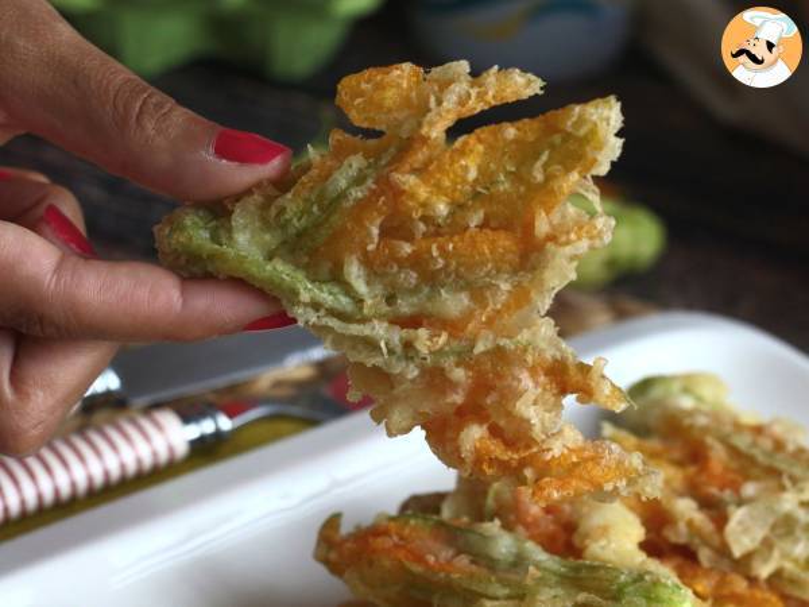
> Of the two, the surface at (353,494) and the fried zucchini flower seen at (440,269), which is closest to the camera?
fried zucchini flower seen at (440,269)
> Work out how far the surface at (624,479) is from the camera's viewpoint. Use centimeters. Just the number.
38.2
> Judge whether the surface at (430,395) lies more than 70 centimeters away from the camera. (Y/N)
N
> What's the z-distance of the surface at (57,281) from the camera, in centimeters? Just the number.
37.6
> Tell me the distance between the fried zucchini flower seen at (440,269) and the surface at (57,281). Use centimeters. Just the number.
7.7
